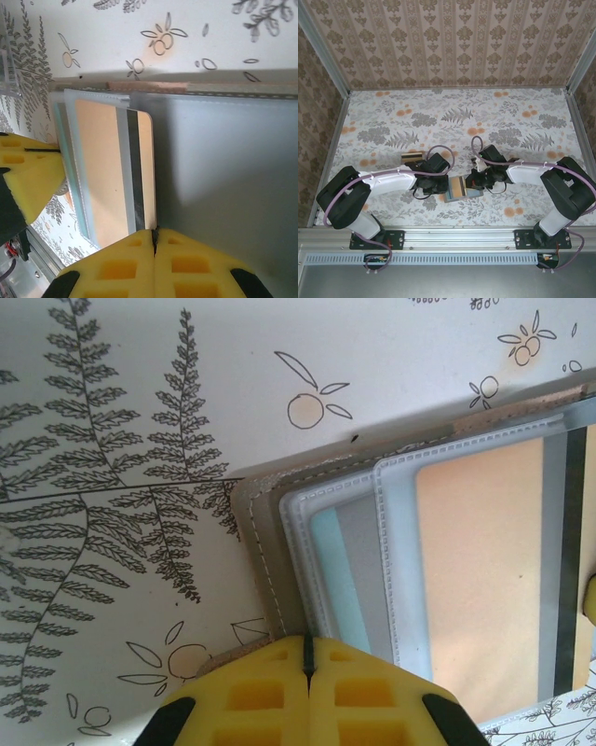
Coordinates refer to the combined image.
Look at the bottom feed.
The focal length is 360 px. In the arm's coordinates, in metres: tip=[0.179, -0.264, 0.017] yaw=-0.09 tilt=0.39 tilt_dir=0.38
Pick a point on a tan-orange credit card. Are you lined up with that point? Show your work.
Tan-orange credit card: at (484, 560)
Going straight down, the gripper lands at: (300, 643)
Error right in the image ≈ 0.048 m
Error up in the image ≈ 0.020 m
Image right, in the arm's axes = (cos(yaw), sin(yaw)) = (cos(-0.09), sin(-0.09)) = (0.996, -0.090)
Image up, in the arm's axes = (-sin(yaw), cos(yaw)) = (0.090, 0.996)
Move = error right · image right + error up · image up = 0.048 · (0.996, -0.090) + 0.020 · (0.090, 0.996) = (0.050, 0.016) m
New position = tip + move = (0.179, -0.264) + (0.050, 0.016) = (0.229, -0.248) m
Length of the move = √(0.050² + 0.016²) = 0.052 m
Lined up (within 0.02 m)? 0.052 ≥ 0.02, so no
